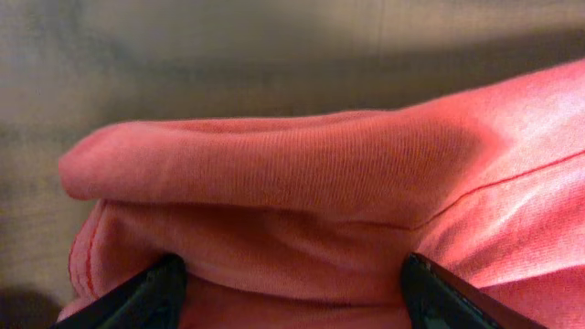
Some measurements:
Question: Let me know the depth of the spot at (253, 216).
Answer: ~91mm

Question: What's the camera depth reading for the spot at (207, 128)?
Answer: ~90mm

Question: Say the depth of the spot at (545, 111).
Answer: ~94mm

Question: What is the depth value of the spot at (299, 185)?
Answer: ~84mm

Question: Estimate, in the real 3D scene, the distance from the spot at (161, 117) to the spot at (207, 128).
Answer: ~18mm

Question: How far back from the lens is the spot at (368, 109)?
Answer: ~99mm

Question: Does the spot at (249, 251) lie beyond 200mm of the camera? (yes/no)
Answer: No

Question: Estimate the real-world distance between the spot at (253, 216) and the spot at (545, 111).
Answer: ~98mm

